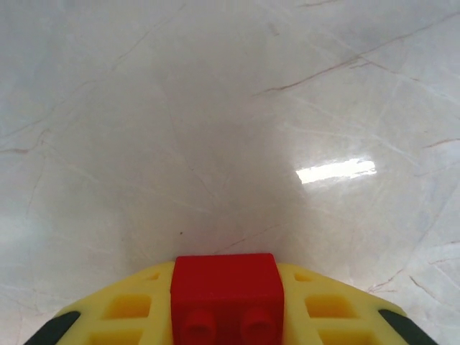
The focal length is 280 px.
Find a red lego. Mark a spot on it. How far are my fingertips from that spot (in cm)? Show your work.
Where the fingertips would meet: at (228, 280), depth ≈ 9.3 cm
Red lego: at (227, 297), depth ≈ 6.7 cm
Forward = object depth - fingertip depth = 6.7 - 9.3 = -2.6 cm
Right of the fingertips ≈ 0.0 cm
Down from the fingertips ≈ -0.6 cm
Total distance = sqrt(forward^2 + right^2 + down^2) = sqrt((-2.6)^2 + 0.0^2 + (-0.6)^2) = 2.7 cm
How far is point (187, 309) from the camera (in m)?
0.066
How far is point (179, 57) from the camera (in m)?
0.071
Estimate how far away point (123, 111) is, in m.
0.075
